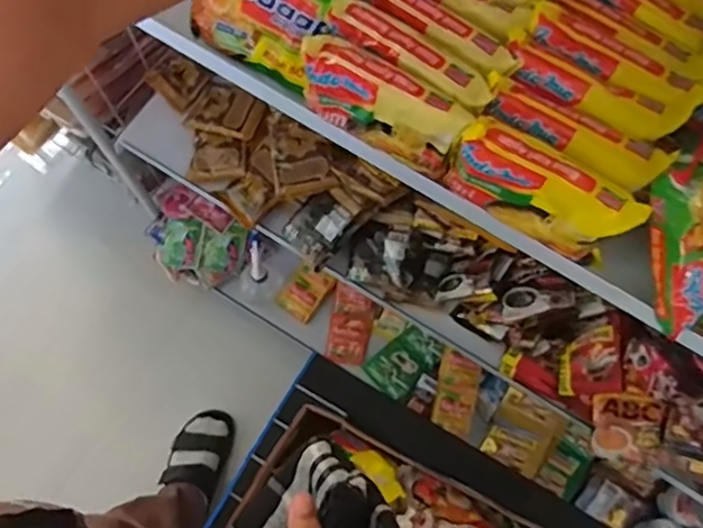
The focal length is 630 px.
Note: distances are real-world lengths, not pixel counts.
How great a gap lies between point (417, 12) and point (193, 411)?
1.03 meters

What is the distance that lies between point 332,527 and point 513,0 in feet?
1.27

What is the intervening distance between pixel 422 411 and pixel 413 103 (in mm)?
868

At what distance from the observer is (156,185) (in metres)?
1.25

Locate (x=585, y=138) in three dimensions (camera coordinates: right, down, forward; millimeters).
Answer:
(158, -84, 426)

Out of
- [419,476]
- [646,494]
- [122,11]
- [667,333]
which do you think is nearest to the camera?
[122,11]

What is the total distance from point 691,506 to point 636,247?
789 mm

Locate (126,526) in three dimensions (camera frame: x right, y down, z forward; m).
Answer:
(-0.306, 0.356, 0.858)

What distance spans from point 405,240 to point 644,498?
2.251ft

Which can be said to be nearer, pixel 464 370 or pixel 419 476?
pixel 419 476

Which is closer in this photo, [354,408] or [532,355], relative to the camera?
[532,355]

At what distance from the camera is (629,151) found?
421 millimetres

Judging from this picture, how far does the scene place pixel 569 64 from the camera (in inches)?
17.40

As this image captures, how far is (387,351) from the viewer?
4.024 feet

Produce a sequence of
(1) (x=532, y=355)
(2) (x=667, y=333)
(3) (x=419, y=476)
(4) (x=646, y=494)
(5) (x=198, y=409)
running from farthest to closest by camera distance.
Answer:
(5) (x=198, y=409)
(4) (x=646, y=494)
(1) (x=532, y=355)
(3) (x=419, y=476)
(2) (x=667, y=333)

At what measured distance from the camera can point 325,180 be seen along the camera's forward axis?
0.88m

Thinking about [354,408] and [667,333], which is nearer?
[667,333]

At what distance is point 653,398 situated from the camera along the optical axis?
783mm

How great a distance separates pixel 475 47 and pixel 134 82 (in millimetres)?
734

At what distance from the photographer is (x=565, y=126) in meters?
0.43

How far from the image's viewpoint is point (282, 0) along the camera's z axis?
466 millimetres

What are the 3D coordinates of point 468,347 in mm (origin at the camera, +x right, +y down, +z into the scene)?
(162, 116, 873)

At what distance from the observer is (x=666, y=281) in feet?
1.42
